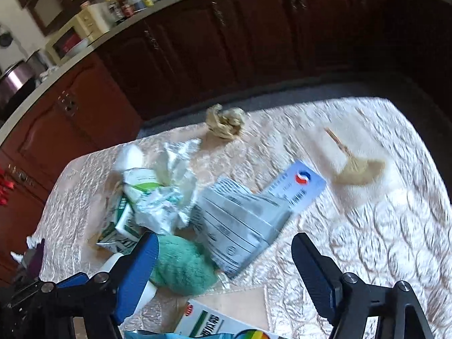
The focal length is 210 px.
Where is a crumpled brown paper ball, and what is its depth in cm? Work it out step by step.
Position in the image: (226, 122)
Opposite edges: (205, 118), (243, 125)
Size in the image = sqrt((243 - 205)**2 + (125 - 118)**2) = 39 px
True size ~ 5.7 cm
Distance from the camera = focal length * true size / size in the image = 210 * 5.7 / 39 = 30.7 cm
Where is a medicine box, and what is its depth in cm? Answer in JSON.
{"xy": [229, 328], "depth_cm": 14.1}
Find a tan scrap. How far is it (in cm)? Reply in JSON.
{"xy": [356, 168], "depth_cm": 21.2}
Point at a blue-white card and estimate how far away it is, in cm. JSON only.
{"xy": [299, 185], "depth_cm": 22.6}
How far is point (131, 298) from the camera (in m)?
0.072
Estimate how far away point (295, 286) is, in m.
0.168
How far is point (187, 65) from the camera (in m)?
1.081
